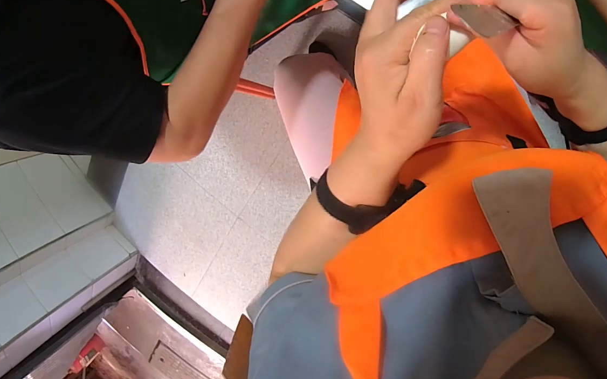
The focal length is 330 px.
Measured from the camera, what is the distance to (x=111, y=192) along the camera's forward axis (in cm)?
146.9

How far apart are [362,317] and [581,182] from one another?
0.189 metres

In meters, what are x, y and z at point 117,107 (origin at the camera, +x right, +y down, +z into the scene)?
(-0.208, -0.082, 0.316)

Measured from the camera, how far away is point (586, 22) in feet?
1.210

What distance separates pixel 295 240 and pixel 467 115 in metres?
0.325

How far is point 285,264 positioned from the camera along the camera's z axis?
34.4 centimetres

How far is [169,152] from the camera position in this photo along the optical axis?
0.392 meters

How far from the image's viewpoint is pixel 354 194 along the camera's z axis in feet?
0.923

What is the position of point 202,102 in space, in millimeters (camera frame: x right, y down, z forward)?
(-125, -102, 382)

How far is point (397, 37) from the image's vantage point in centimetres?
19.5

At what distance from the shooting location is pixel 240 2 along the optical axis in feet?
1.129

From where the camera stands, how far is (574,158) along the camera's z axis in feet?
0.648

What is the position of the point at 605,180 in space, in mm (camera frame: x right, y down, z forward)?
(211, 1, 162)

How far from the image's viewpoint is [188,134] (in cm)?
39.5
